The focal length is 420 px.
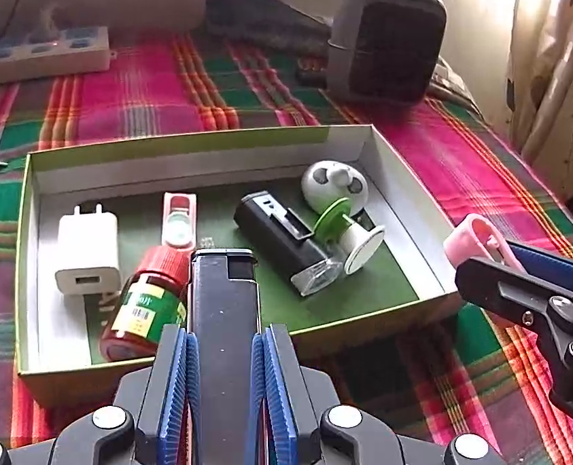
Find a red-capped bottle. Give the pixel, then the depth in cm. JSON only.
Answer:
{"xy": [147, 303], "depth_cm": 16.6}

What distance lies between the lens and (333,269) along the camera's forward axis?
0.228 meters

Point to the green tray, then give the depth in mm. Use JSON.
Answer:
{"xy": [409, 235], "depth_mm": 284}

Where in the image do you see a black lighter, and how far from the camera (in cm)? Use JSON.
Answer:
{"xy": [221, 311], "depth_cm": 12.5}

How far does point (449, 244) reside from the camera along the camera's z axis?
0.169m

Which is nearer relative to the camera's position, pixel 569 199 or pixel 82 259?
pixel 82 259

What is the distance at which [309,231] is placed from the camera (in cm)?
23.3

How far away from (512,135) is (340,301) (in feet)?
1.598

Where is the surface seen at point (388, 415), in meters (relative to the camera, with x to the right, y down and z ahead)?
(0.053, 0.090, 0.191)

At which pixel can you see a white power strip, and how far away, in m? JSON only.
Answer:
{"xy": [4, 70], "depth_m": 0.321}

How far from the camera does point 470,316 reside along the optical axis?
24.8 centimetres

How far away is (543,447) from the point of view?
0.190 m

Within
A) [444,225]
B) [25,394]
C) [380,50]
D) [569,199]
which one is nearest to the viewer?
[25,394]

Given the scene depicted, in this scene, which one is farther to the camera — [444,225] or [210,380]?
[444,225]

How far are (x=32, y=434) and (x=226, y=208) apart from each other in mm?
174

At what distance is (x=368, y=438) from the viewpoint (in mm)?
75

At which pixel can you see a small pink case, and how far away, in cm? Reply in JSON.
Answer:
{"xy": [179, 220], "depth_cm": 21.7}

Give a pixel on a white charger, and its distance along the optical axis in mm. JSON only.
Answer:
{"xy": [85, 254], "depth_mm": 189}

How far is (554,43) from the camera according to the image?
46.6 cm

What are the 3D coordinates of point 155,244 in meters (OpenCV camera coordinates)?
(-0.074, 0.007, 0.230)

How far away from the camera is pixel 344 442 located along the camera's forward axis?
7.5 cm

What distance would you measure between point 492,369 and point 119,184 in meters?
0.261

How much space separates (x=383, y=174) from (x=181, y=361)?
23.5cm
